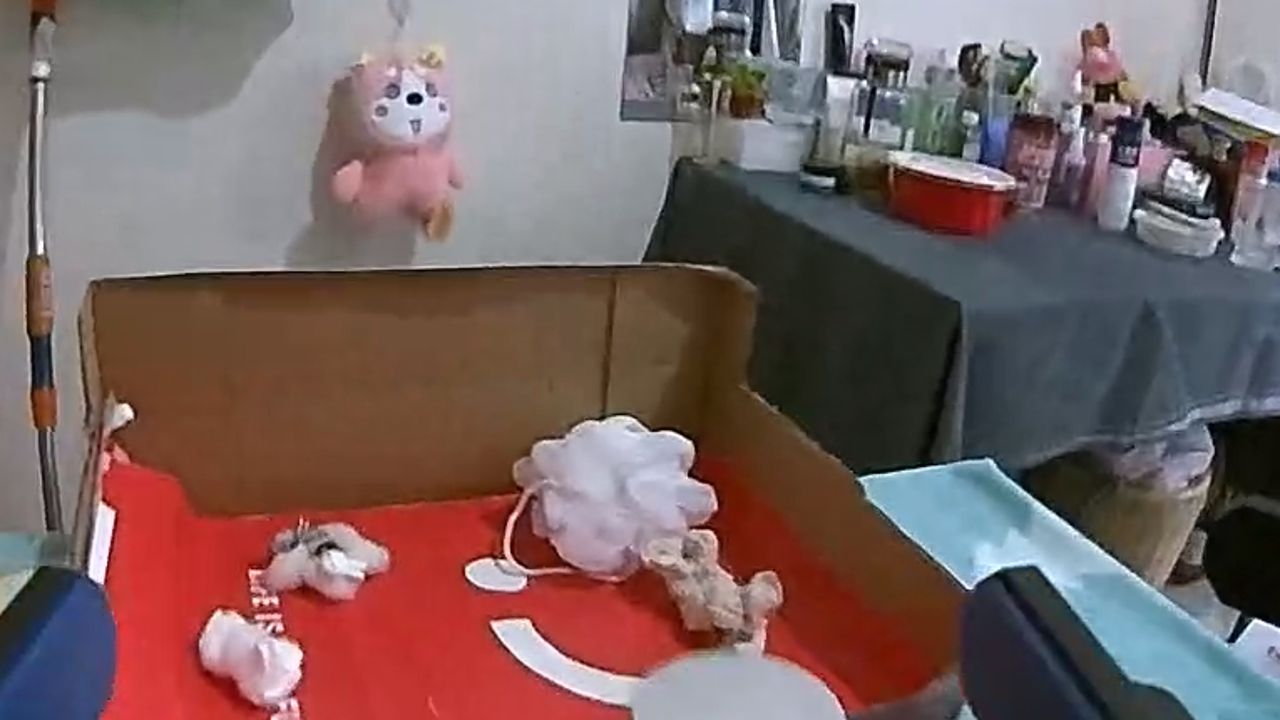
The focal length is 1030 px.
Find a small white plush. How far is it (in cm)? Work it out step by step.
Location: (328, 556)
Opposite edges: (271, 553), (383, 568)
Apparent span = √((383 − 271)² + (568 − 553)²) = 113 px
Real span ≈ 5.7 cm
Distance = focal length × real span ÷ apparent span = 1030 × 5.7 ÷ 113 = 52.0 cm
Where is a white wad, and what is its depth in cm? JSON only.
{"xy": [245, 648], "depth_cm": 40.3}
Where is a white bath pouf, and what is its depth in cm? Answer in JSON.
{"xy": [618, 489], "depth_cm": 51.9}
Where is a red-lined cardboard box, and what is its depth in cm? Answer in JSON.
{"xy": [812, 493], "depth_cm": 50.5}
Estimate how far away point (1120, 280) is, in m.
1.075
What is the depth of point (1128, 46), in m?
1.745
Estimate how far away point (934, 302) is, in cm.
95.9
